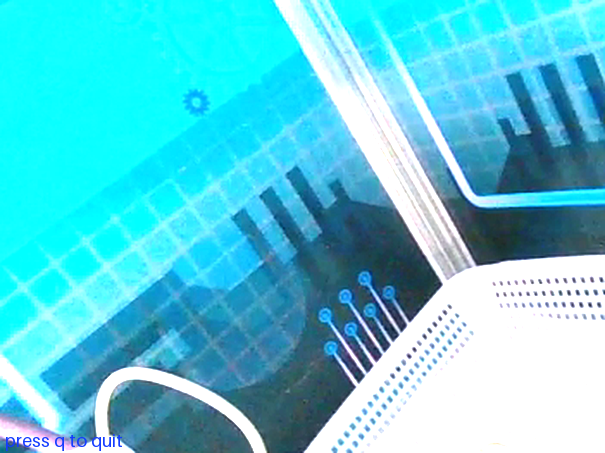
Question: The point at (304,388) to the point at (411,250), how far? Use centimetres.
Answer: 23.3

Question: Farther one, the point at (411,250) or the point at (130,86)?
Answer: point at (411,250)

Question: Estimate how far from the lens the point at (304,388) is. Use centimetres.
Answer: 82.6

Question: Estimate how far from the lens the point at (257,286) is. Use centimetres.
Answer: 80.0

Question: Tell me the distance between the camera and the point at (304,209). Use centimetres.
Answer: 82.8

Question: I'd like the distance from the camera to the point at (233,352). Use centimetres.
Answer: 78.5

